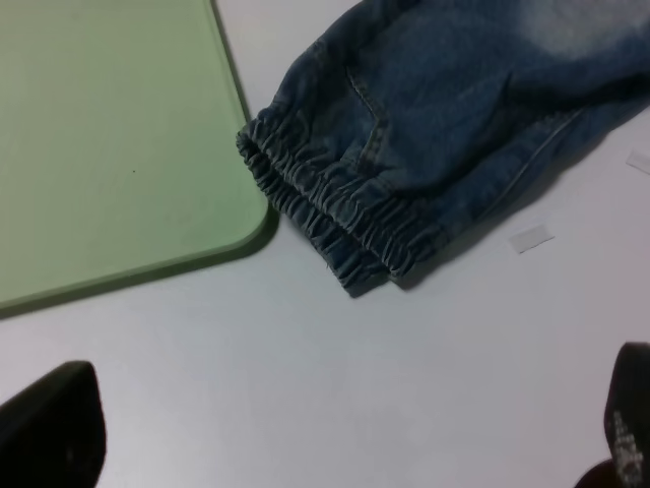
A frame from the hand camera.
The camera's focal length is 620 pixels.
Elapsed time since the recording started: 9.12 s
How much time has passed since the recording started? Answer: 9.12 seconds have passed since the recording started.
Does the waistband at (335, 218) sit beyond the 18 centimetres mark from the camera? Answer yes or no. Answer: Yes.
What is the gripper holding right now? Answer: Nothing, it looks empty.
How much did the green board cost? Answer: Can't tell from the photo.
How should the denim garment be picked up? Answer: Pinch a fold of the fabric and lift gently.
